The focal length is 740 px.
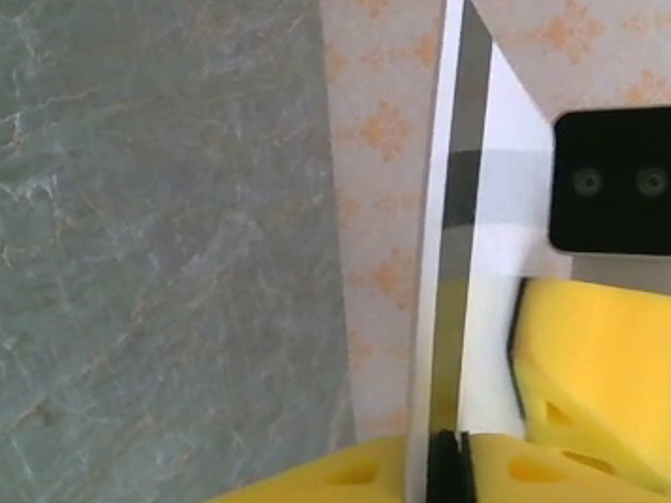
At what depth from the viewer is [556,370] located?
112mm

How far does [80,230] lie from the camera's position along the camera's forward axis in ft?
1.23

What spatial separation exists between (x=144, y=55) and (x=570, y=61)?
15.10 inches

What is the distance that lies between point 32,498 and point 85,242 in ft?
0.38

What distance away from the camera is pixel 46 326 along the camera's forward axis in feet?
1.15

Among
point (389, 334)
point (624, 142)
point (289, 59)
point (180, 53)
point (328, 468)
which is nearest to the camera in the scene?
point (328, 468)

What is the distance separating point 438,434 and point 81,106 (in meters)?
0.34

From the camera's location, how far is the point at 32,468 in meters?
0.34

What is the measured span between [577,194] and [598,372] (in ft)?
0.33

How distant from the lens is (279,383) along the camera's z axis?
55.7cm

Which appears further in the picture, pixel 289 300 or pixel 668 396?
pixel 289 300

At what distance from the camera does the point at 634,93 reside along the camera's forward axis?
24.19 inches

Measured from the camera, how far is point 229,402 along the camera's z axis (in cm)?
49.2

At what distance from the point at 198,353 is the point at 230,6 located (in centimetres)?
23.6

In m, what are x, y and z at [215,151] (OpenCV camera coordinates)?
(-0.076, -0.065, 0.489)

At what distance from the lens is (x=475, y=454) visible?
0.274 feet

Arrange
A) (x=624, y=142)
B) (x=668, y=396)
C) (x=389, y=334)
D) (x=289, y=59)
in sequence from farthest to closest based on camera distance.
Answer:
(x=389, y=334), (x=289, y=59), (x=624, y=142), (x=668, y=396)

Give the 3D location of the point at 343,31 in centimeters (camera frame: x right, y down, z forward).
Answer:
(0.9, -21.3, 70.8)

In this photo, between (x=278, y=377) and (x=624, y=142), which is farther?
(x=278, y=377)

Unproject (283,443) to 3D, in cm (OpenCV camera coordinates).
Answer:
(-3.6, 13.8, 55.9)

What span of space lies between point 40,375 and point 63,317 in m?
0.03

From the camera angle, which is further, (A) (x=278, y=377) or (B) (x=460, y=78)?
(A) (x=278, y=377)

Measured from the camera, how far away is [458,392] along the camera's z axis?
9.1 centimetres
